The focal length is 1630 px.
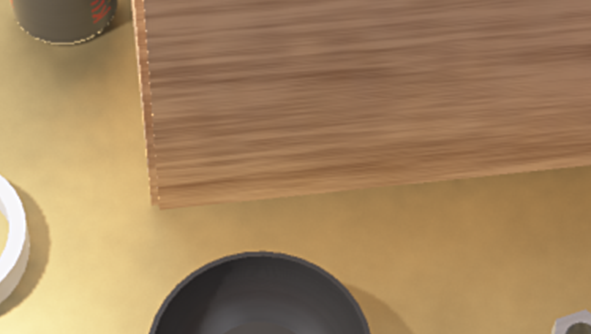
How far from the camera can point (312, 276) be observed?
916mm

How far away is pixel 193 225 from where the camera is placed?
0.963 metres

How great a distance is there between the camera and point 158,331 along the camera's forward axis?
35.27 inches

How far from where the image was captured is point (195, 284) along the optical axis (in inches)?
35.88
